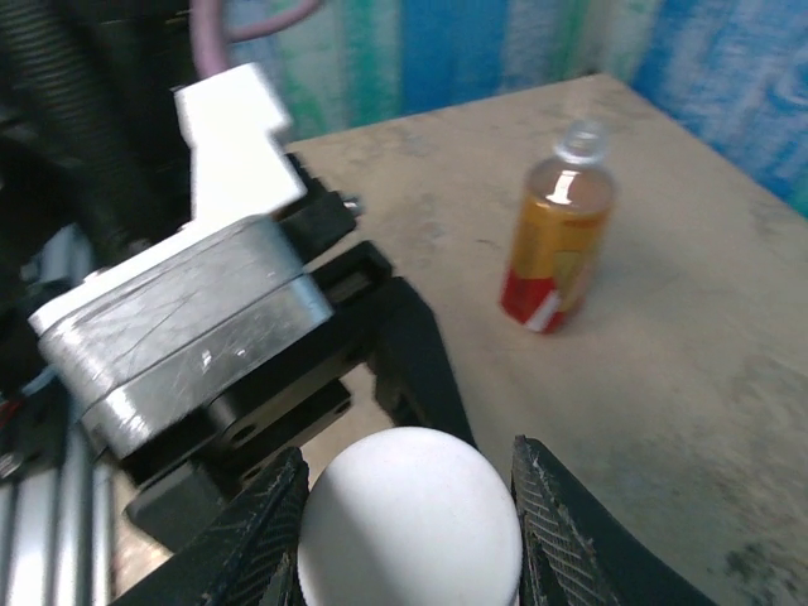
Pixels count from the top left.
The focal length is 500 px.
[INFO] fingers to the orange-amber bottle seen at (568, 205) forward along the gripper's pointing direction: 26.0 cm.
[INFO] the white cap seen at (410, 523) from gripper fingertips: 1.4 cm.
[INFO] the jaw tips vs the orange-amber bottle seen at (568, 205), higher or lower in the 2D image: Lower.
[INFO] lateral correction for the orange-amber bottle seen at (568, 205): Right.
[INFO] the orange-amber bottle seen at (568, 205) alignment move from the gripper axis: 10.7 cm to the right / 2.6 cm down.
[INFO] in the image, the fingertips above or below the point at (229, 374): Below.
